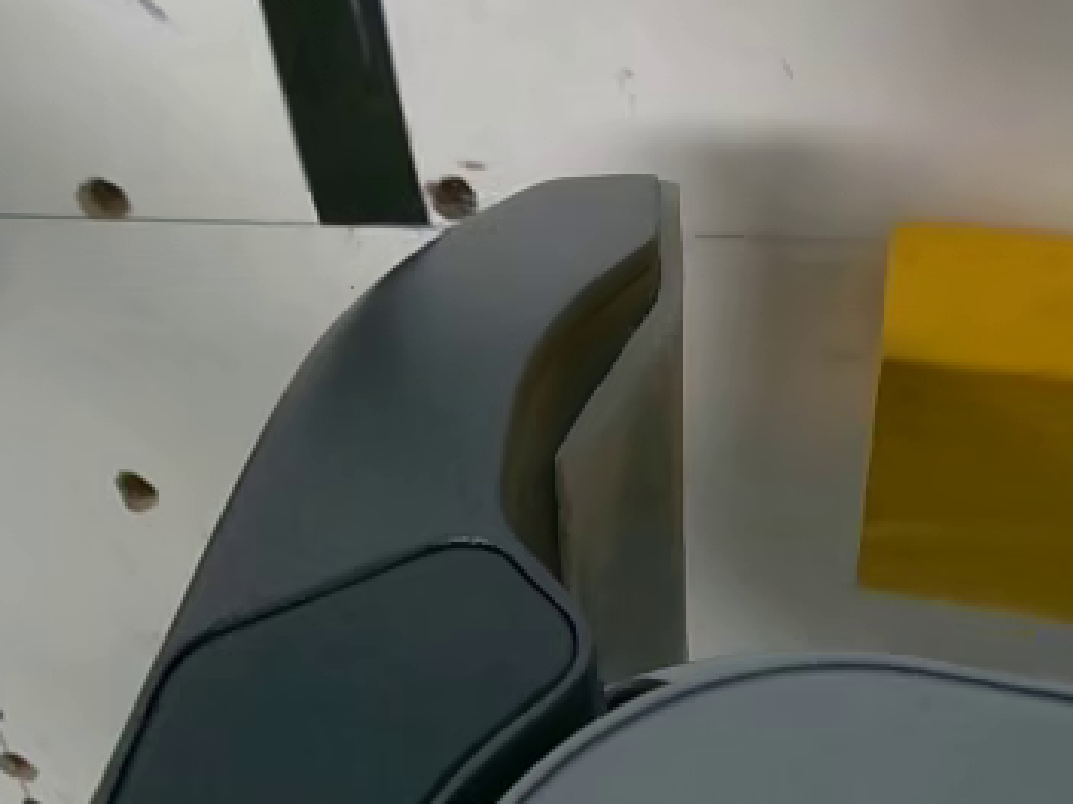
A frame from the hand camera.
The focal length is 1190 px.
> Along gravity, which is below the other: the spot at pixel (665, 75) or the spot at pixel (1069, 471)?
The spot at pixel (665, 75)
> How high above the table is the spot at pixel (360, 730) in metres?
0.121 meters
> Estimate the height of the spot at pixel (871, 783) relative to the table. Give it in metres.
0.122 meters
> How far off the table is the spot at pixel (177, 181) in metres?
0.000 meters
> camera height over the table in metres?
0.162 meters
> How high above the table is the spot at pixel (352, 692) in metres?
0.119 meters
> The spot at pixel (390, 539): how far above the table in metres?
0.108 meters
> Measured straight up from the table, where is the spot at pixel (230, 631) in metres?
0.116 meters
